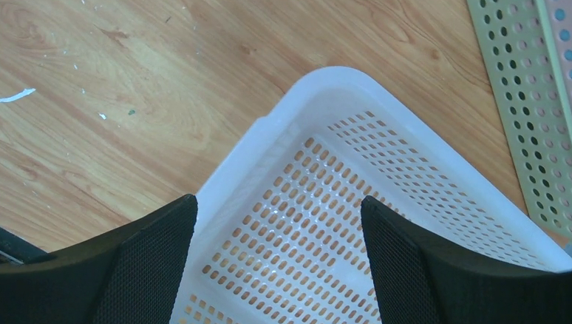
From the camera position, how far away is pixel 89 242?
8.8cm

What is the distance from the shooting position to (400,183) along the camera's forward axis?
0.29 m

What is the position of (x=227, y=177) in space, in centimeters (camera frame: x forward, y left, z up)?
(19.8, 3.6, -1.0)

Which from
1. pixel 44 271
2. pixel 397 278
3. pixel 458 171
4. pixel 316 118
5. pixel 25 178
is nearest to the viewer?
pixel 44 271

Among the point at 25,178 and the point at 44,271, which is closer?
the point at 44,271

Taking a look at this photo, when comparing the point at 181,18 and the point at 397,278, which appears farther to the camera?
the point at 181,18

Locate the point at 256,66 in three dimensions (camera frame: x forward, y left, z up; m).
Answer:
(0.290, 0.027, 0.087)

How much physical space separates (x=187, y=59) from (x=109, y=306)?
24.5cm

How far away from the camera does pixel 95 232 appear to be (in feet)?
0.99

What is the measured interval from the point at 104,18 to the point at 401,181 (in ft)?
0.97

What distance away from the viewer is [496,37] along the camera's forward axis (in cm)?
27.9

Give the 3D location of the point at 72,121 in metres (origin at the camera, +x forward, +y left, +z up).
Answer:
(0.282, 0.190, 0.036)

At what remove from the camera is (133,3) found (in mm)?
271

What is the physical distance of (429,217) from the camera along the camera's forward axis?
314mm

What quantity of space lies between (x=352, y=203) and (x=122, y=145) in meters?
0.22

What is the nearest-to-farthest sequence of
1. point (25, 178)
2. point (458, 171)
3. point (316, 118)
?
1. point (458, 171)
2. point (316, 118)
3. point (25, 178)

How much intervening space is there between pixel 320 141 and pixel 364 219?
0.17m

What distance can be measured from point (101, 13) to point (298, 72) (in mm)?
177

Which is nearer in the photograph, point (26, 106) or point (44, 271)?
point (44, 271)

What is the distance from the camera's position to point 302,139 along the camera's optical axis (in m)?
0.30

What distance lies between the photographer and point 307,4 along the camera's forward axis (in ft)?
0.94

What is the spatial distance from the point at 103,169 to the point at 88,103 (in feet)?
0.20

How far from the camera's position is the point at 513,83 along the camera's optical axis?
28.2 centimetres
